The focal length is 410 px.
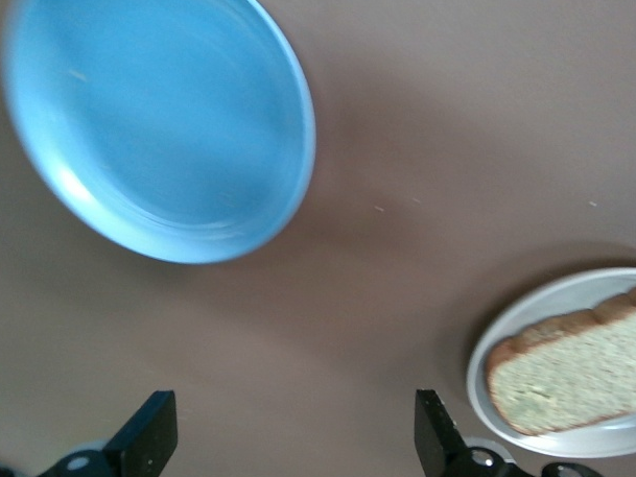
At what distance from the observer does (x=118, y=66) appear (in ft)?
0.87

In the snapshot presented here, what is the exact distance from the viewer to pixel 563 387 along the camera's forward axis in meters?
0.31

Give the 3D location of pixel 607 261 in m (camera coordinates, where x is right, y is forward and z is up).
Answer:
(0.214, 0.294, -0.017)

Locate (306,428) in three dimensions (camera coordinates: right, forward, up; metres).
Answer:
(-0.012, 0.416, -0.198)

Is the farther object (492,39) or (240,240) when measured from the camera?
(240,240)

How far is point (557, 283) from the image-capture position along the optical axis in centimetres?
29.8

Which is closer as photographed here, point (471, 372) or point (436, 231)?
point (436, 231)

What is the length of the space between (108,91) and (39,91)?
0.04m

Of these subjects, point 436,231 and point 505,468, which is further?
point 436,231

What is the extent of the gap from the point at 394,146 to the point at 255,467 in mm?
392

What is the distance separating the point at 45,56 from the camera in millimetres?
260

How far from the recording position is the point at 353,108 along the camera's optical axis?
265mm

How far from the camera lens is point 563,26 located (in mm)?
231

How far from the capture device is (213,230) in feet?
1.00

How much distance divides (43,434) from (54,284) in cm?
23.7

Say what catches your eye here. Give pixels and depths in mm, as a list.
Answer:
- smooth blue plate [157, 121]: 280 mm

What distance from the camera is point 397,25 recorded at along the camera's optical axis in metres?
0.24

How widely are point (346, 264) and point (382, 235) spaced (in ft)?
0.12
